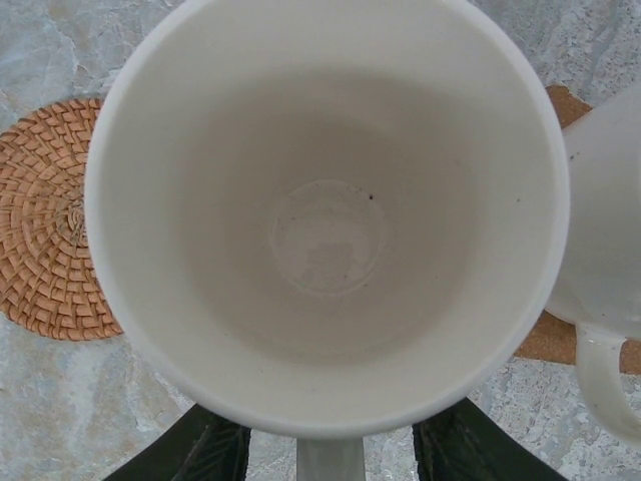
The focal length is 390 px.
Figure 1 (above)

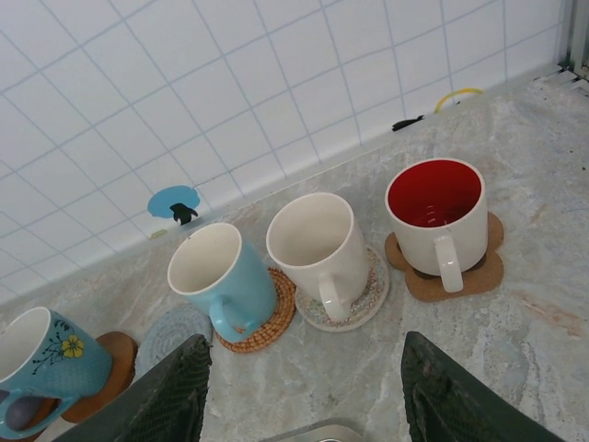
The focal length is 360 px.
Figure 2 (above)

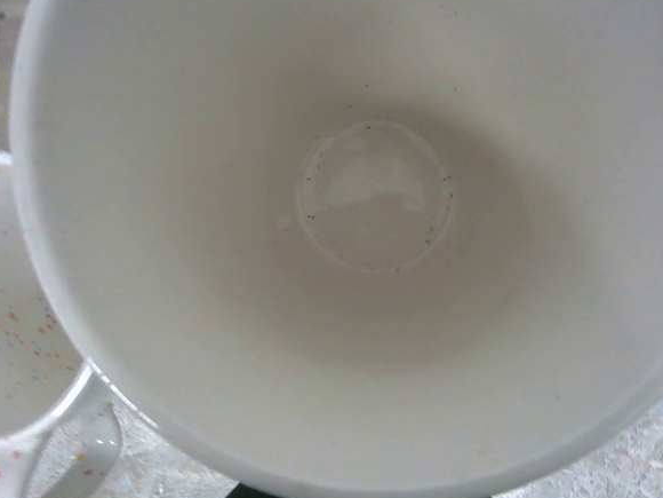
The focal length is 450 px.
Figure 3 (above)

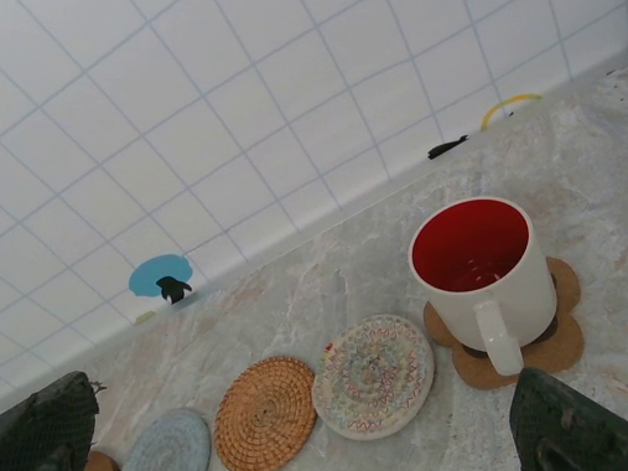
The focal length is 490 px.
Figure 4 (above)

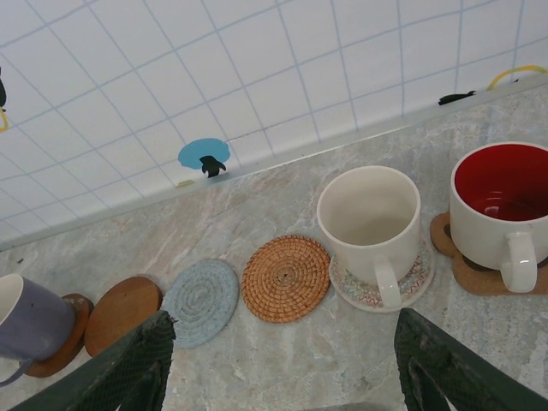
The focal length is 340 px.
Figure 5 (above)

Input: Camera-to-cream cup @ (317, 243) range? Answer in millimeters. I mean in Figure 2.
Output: 373 millimeters
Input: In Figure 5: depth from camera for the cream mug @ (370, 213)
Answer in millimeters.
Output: 326 millimeters
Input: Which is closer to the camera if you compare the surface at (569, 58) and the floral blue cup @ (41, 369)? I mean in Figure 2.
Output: the floral blue cup @ (41, 369)
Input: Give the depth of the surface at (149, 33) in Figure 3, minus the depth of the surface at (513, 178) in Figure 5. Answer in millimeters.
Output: -237 millimeters
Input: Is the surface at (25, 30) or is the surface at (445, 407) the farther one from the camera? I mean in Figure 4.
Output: the surface at (25, 30)
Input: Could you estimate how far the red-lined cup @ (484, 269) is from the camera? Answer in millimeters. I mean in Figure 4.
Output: 396 millimeters
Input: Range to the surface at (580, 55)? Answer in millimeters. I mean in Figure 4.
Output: 534 millimeters
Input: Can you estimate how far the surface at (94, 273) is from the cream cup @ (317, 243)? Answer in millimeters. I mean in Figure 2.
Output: 436 millimeters
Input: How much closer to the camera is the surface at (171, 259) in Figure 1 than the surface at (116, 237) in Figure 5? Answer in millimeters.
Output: 464 millimeters
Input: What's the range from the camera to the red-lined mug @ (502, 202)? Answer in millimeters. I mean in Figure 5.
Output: 325 millimeters
